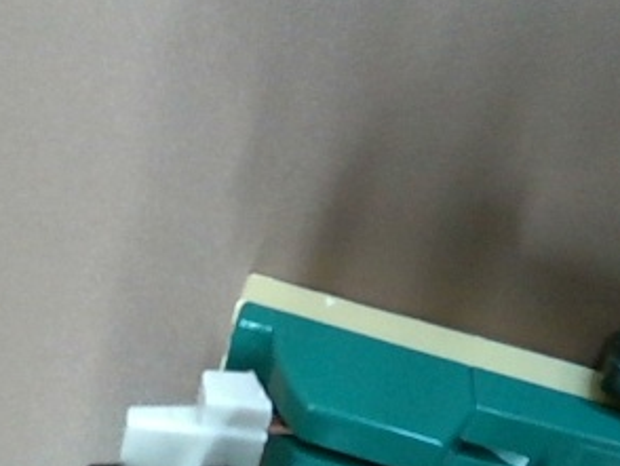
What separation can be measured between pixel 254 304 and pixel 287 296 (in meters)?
0.012

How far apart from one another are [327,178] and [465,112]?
33 mm

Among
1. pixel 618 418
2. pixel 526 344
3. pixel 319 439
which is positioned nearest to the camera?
pixel 319 439

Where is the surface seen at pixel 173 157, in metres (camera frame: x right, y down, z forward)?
(-0.032, -0.018, 0.187)

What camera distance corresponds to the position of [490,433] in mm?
167

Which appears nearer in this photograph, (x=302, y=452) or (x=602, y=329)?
(x=302, y=452)

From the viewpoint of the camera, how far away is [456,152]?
18.2 cm

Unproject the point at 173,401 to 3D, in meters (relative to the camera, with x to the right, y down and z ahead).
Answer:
(-0.035, 0.043, 0.208)

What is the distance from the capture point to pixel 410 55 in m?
0.176

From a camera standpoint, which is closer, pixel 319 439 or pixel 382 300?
pixel 319 439

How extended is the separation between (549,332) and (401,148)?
2.15 inches

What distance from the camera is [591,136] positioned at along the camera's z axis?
0.178 meters

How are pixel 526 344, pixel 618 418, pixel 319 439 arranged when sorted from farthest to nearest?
pixel 526 344 > pixel 618 418 > pixel 319 439

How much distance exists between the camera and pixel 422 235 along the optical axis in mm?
189

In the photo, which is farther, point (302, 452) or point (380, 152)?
point (380, 152)

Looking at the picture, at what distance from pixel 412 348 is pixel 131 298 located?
0.227 ft

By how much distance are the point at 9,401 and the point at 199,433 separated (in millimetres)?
81

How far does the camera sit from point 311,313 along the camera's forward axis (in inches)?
7.23

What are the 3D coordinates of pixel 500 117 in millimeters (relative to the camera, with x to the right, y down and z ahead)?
(40, -25, 179)

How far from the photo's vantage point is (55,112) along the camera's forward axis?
18.6cm

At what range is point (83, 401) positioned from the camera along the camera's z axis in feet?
0.690

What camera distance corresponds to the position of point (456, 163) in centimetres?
18.3
